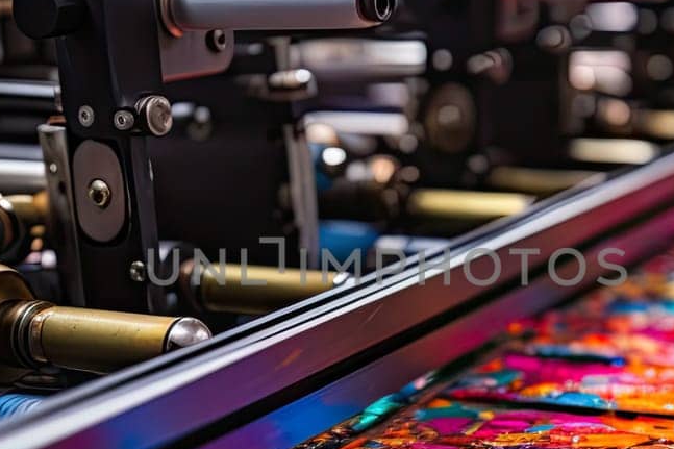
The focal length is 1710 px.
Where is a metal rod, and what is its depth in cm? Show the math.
Pixel: (275, 3)
Endpoints: (164, 3), (394, 1)
Size in the image = sqrt((394 - 164)^2 + (3 - 1)^2) = 230 px
Actual size ≈ 13.1 cm
Distance from the camera = focal length * actual size / size in the image = 1710 * 13.1 / 230 = 97.4 cm
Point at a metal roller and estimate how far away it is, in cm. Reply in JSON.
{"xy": [16, 325], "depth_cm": 93.9}
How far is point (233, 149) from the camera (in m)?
1.21
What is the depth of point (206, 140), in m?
1.23
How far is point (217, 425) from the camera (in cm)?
90.1
